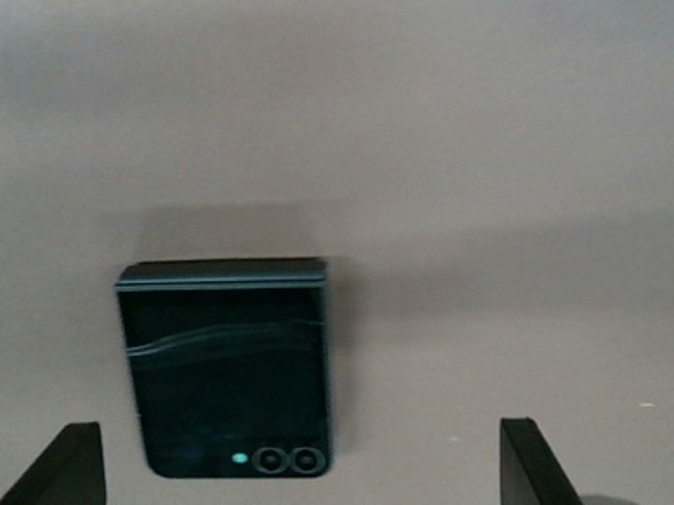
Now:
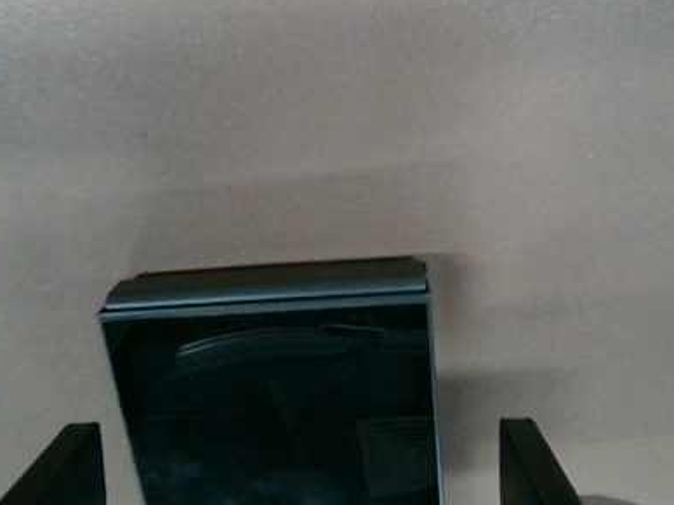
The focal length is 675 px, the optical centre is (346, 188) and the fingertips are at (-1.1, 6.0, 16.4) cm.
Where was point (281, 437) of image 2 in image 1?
[229, 370]
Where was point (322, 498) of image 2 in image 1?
[255, 412]
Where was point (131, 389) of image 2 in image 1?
[133, 336]
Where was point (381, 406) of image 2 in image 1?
[294, 351]
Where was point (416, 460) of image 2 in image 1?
[316, 388]
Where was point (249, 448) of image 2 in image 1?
[208, 377]
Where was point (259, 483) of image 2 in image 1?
[214, 401]
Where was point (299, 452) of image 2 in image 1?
[241, 381]
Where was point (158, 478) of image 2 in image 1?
[149, 395]
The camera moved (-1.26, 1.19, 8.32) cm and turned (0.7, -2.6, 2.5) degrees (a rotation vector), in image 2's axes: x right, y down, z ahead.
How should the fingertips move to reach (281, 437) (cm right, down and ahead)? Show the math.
Same point in image 1: (229, 370)
Lens distortion: small
With the camera's turn undone = (229, 370) rotated by (-0.7, 2.6, -2.5) degrees = (268, 382)
Shift in y = 382 - 437 = -55 px
Pixels from centre = 382 - 188 = 194 px
Depth = (focal length × move down - pixels from centre × move ahead) / shift = (675 × 1.19 - 194 × 8.32) / (-55) = (803.25 - 1614.08) / (-55) = -810.83 / (-55) = 14.7 cm
Right of the camera = (x - centre x) × depth / focal length = (281 - 346) × 14.7 / 675 = -1.4 cm
Down from the camera = (y - centre y) × depth / focal length = (437 - 188) × 14.7 / 675 = 5.4 cm
From the fingertips = (right, down, depth) - fingertips = (-1.4, 5.4, 14.7) - (-1.1, 6.0, 16.4) = (-0.3, -0.6, -1.7) cm
If I closed now, would that point be between the fingertips? yes
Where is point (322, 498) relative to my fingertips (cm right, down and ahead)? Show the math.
Same point in image 1: (255, 412)
Lens distortion: small
With the camera's turn undone = (255, 412) rotated by (-0.7, 2.6, -2.5) degrees = (296, 423)
Shift in y = 423 - 498 = -75 px
Pixels from centre = 423 - 188 = 235 px
Depth = (focal length × move down - pixels from centre × move ahead) / shift = (675 × 1.19 - 235 × 8.32) / (-75) = (803.25 - 1955.2) / (-75) = -1151.95 / (-75) = 15.4 cm
Right of the camera = (x - centre x) × depth / focal length = (322 - 346) × 15.4 / 675 = -0.5 cm
Down from the camera = (y - centre y) × depth / focal length = (498 - 188) × 15.4 / 675 = 7.1 cm
From the fingertips = (right, down, depth) - fingertips = (-0.5, 7.1, 15.4) - (-1.1, 6.0, 16.4) = (0.6, 1.1, -1.0) cm
If I closed now, would that point be between the fingertips? maybe
